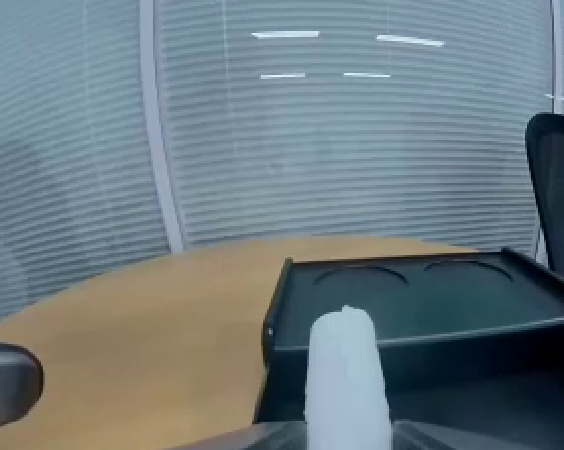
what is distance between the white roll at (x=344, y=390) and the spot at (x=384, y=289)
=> 5.2in
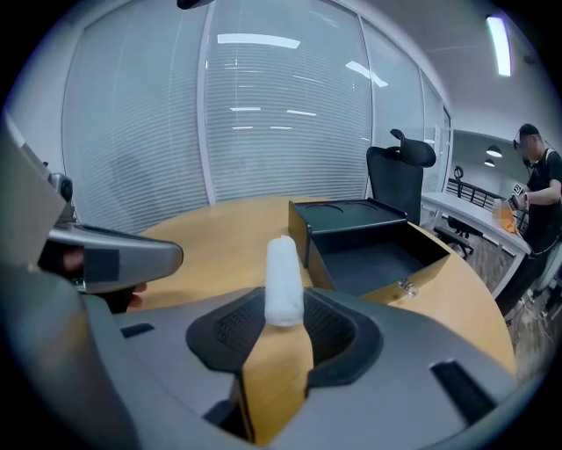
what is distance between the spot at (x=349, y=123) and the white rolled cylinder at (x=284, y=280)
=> 38.8in
